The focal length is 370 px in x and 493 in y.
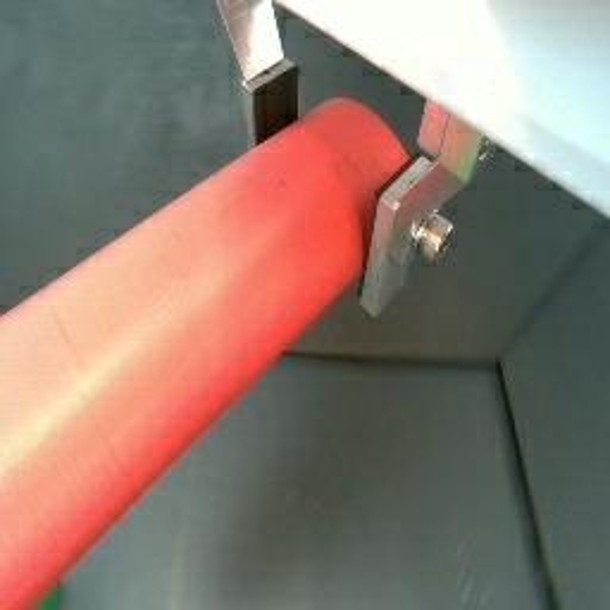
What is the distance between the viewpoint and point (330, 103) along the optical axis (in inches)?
5.81

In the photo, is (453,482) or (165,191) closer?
(453,482)

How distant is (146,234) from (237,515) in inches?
8.06

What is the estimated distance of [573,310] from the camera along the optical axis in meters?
0.288

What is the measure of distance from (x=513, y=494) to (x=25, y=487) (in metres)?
0.304

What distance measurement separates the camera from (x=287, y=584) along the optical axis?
248mm

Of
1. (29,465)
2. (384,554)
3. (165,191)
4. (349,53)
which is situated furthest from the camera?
(165,191)

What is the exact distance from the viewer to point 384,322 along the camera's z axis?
0.314 m

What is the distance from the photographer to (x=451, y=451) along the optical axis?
0.952 ft

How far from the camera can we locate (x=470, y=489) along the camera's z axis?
277mm

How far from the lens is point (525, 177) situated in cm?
28.7

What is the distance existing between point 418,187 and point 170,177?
24.1 cm

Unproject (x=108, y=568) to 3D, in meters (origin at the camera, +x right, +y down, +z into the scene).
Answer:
(-0.129, 0.133, 0.251)

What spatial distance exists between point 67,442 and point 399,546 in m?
0.237

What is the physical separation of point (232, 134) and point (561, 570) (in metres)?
0.325

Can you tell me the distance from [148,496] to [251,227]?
22.4 cm

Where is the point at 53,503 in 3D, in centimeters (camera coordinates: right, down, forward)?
(-5.5, 3.3, 8.3)

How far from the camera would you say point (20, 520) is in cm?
8.0

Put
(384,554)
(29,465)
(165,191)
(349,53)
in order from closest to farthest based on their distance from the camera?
(29,465) → (384,554) → (349,53) → (165,191)

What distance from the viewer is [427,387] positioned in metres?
0.315

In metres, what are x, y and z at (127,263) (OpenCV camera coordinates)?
(-0.046, -0.009, 0.101)

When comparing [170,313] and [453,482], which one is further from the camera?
[453,482]

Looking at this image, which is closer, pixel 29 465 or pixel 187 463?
pixel 29 465
